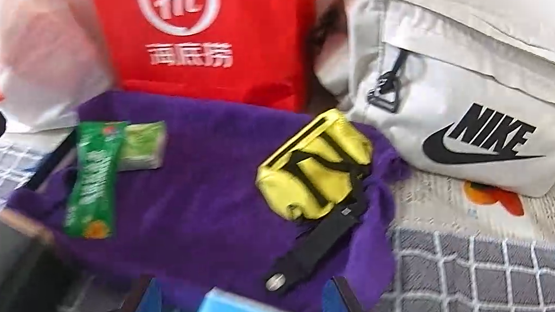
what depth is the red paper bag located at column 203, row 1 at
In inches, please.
about 10.8 inches
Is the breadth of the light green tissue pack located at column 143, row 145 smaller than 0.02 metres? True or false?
false
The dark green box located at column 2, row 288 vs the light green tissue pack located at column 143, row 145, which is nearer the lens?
the dark green box
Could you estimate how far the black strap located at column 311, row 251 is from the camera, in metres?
about 0.256 metres
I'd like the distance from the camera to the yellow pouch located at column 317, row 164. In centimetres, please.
about 27.4 centimetres
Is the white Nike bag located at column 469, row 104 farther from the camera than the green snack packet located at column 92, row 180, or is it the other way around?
the green snack packet
